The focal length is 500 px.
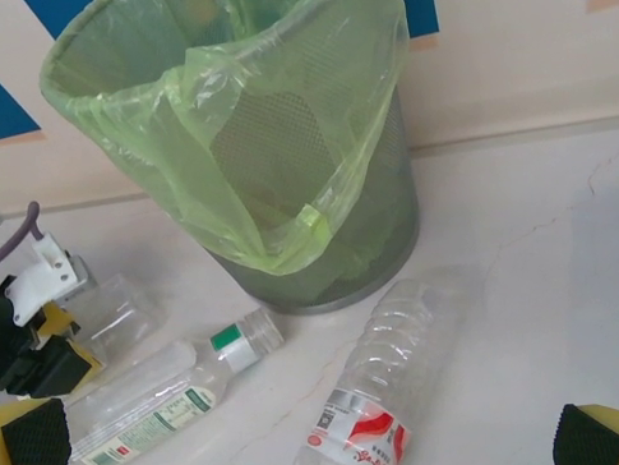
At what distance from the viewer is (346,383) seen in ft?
1.193

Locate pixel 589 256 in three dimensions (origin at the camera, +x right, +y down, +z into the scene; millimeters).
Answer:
(238, 20, 427)

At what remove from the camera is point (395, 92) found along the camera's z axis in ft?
1.172

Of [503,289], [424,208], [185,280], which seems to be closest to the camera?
[503,289]

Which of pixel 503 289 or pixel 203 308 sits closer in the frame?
pixel 503 289

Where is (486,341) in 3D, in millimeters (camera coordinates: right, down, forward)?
(146, 90, 410)

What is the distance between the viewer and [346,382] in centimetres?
36.5

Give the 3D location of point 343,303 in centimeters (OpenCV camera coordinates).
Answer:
(3.3, 6.8, 47.7)

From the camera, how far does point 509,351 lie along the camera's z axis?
1.305 feet

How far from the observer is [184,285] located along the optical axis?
0.578 meters

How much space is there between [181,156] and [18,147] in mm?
566

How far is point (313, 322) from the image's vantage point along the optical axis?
19.01 inches

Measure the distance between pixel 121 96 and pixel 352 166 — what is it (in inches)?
6.08

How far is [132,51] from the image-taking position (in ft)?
1.472

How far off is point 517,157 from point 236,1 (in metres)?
0.323

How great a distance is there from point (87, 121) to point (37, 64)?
0.383m

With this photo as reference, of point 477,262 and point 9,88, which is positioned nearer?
point 477,262

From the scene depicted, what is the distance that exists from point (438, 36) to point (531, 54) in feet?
0.306

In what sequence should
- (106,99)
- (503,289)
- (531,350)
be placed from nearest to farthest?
(106,99) < (531,350) < (503,289)

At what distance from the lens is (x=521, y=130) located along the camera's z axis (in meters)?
0.563

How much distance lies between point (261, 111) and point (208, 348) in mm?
244

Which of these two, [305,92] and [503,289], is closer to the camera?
[305,92]

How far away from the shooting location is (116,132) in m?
0.303
